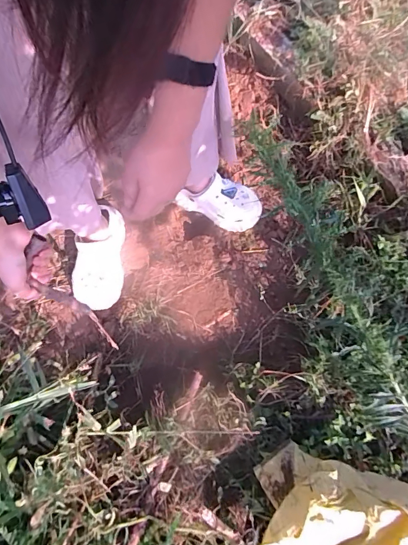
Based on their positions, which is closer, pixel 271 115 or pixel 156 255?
pixel 156 255

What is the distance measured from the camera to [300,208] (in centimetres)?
67.9

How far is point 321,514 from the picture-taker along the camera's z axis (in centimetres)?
62.2

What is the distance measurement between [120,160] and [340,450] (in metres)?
0.874

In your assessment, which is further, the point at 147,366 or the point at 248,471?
the point at 147,366

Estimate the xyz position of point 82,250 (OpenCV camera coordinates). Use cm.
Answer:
(-28.9, -5.3, 92.1)

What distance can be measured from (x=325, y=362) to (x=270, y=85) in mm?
802

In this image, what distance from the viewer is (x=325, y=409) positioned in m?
0.793

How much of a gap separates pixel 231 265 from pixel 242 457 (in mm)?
450

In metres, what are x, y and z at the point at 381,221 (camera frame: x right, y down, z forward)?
(0.411, -0.119, 0.904)

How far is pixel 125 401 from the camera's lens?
86.1 cm

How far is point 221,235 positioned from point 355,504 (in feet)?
2.143

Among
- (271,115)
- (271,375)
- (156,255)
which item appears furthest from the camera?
(271,115)

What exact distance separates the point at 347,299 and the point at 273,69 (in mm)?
735

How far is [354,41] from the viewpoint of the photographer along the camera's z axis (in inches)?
42.93

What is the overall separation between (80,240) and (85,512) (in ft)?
1.831

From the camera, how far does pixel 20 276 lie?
0.499 meters

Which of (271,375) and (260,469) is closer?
(260,469)

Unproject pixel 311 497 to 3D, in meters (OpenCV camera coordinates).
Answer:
(0.179, 0.376, 0.655)

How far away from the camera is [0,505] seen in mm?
619

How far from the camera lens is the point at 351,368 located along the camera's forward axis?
2.537ft

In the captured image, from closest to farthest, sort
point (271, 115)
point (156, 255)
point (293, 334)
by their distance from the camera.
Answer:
point (293, 334) → point (156, 255) → point (271, 115)

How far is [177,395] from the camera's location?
0.884 m
